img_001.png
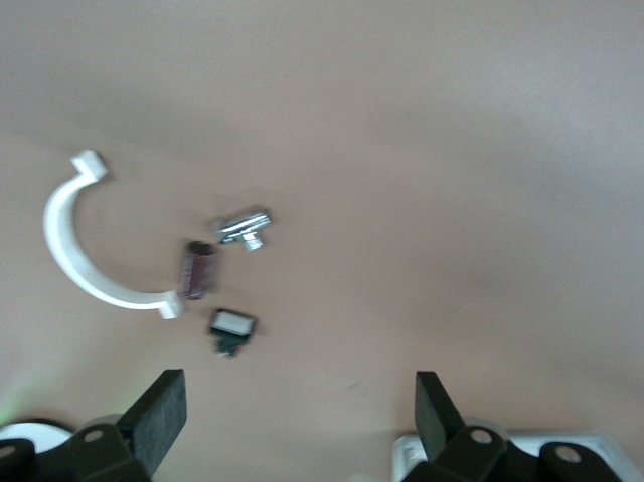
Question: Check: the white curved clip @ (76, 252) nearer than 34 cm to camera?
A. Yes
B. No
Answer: B

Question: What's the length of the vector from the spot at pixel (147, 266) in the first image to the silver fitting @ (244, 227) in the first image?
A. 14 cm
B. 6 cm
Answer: A

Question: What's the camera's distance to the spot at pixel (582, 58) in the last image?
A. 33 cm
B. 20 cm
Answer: A

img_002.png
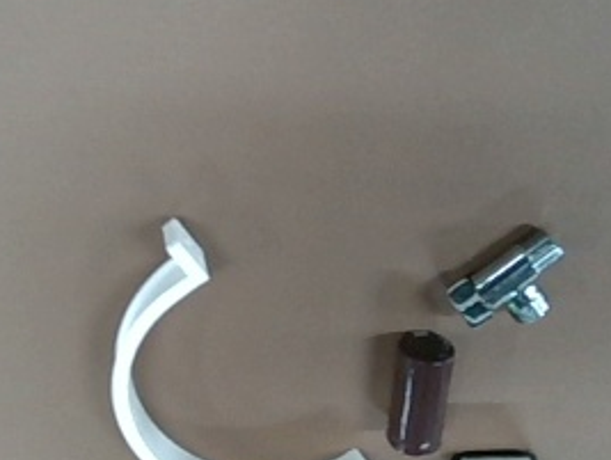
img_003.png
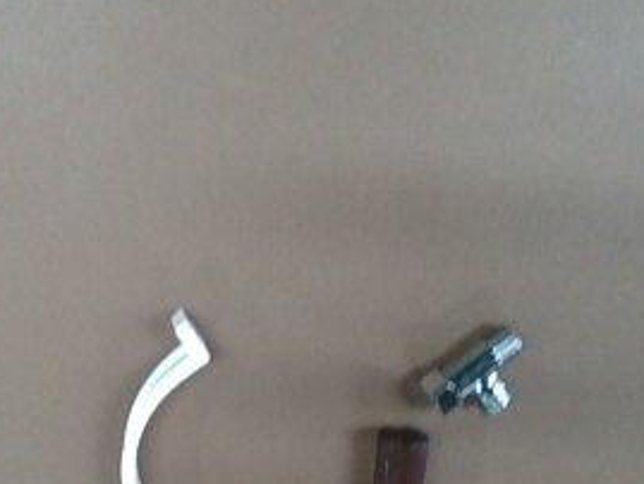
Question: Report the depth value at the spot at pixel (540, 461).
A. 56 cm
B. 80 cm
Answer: A

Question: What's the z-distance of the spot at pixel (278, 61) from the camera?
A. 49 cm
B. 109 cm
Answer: A

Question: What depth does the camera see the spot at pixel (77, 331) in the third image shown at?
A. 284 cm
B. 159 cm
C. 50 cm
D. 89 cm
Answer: C

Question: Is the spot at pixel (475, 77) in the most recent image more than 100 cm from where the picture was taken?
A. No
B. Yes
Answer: A

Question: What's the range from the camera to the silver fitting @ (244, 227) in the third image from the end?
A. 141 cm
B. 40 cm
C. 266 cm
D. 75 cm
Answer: B

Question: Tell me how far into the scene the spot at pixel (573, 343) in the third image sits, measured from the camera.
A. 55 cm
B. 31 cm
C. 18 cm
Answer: A

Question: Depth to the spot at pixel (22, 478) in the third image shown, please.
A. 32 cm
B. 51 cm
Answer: B

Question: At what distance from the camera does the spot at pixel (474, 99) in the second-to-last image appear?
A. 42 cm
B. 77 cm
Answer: A

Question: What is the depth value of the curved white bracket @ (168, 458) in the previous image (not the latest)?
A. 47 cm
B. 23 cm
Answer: A

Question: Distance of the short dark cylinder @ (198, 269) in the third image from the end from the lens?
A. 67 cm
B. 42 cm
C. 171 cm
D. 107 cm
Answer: B

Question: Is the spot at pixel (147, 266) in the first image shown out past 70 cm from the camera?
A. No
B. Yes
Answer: A

